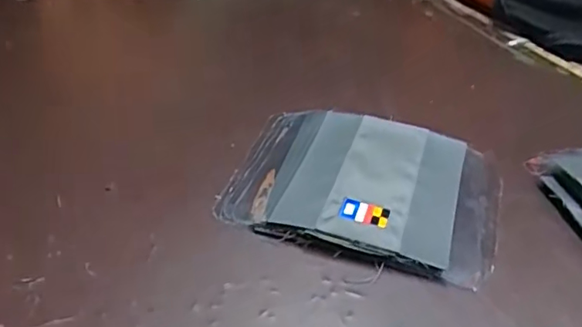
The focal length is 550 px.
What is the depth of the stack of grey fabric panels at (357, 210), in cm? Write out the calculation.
Edges: (215, 197), (493, 265)
Real size ≈ 31.5 cm
Size in pixels = √((493 - 215)² + (265 - 197)²) = 286 px
Depth = focal length × real size / size in pixels = 550 × 31.5 / 286 = 60.6 cm
